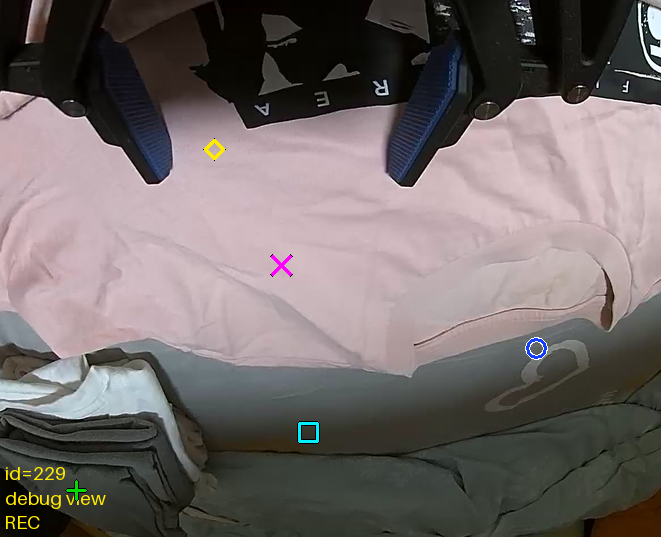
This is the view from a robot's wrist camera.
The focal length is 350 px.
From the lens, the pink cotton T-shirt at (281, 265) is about 155 mm away.
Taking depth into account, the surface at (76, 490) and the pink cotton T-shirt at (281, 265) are 255 mm apart.
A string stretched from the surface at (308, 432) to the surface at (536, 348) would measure 236 mm.
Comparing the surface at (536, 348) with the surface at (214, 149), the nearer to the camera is the surface at (214, 149).
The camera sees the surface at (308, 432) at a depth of 337 mm.
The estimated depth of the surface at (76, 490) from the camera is 182 mm.
